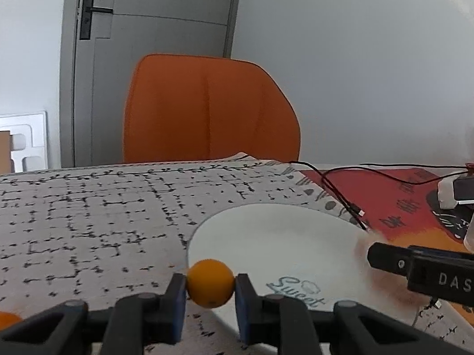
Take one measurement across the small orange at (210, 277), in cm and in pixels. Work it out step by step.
True span ≈ 2.3 cm
Edge pixels: (210, 259), (210, 308)
Apparent span = 308 − 259 = 49 px
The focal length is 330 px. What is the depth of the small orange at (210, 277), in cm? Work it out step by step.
Distance from the camera = focal length × true span ÷ apparent span = 330 × 2.3 ÷ 49 = 15.5 cm
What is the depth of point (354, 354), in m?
0.07
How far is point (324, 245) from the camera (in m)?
0.34
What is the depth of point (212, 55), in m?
1.68
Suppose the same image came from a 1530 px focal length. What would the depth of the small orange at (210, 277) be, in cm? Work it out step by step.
Distance from the camera = focal length × true span ÷ apparent span = 1530 × 2.3 ÷ 49 = 71.8 cm
